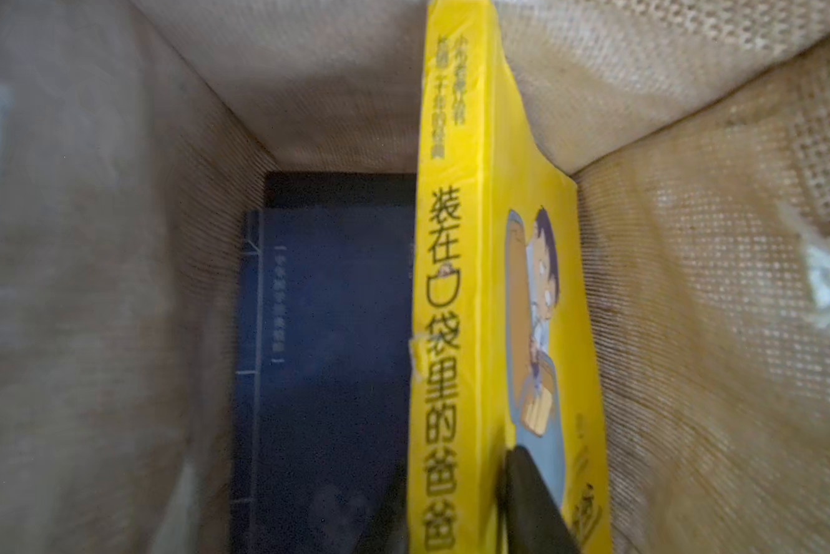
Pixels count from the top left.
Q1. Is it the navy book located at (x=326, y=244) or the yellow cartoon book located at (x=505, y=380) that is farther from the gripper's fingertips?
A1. navy book

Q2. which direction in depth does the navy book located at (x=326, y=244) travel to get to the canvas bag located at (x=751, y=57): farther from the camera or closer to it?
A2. closer

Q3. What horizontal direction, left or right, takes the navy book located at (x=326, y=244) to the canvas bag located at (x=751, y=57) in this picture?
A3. right

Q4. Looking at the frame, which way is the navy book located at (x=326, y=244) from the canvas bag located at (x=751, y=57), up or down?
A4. down

